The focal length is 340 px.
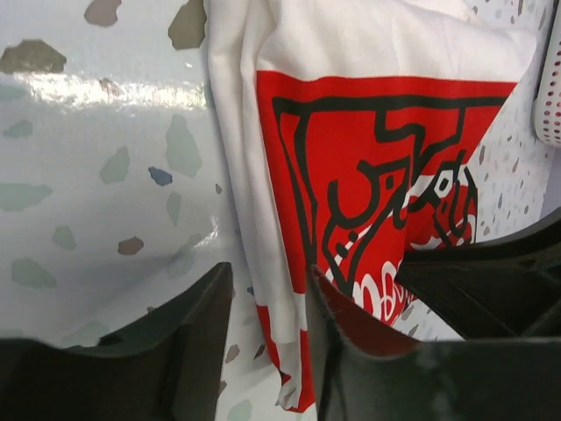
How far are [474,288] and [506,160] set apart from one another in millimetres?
260

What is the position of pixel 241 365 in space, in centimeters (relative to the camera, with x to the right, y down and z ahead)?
(-2.6, 8.9, 19.9)

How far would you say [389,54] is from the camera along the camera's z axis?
0.173 m

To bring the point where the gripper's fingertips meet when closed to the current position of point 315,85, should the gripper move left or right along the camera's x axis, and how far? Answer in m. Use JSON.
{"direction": "right", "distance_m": 0.021}

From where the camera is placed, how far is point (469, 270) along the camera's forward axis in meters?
0.221

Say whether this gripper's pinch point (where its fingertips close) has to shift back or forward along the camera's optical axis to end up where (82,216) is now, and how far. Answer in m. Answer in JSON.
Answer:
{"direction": "back", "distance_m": 0.020}

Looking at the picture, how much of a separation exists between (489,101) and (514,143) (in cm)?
22.1

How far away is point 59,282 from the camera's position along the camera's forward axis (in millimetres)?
128

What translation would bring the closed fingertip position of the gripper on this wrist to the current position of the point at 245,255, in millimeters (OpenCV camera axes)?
(-13, -2, 31)

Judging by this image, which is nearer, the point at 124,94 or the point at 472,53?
the point at 124,94

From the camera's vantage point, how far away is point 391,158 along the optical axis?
0.204 metres

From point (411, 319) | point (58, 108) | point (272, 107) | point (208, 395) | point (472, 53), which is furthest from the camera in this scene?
point (411, 319)

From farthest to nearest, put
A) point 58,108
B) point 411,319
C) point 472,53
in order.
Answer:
1. point 411,319
2. point 472,53
3. point 58,108

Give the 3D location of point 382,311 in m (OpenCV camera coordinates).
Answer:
(0.064, 0.065, 0.225)

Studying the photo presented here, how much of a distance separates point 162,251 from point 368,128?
12.3 cm

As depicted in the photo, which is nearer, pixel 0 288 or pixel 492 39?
pixel 0 288

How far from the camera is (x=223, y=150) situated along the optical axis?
6.33 inches

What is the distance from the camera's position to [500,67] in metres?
0.234

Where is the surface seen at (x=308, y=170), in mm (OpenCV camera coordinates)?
(11, -21, 172)

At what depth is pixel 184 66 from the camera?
0.461 ft

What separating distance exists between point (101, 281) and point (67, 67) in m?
0.081

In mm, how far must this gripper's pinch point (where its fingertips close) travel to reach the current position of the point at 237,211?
37

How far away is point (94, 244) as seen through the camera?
133mm

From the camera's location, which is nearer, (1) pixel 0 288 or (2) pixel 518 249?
(1) pixel 0 288

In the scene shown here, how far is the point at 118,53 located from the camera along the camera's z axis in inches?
4.90

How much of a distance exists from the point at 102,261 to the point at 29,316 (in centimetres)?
3.0

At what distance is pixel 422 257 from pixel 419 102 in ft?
0.358
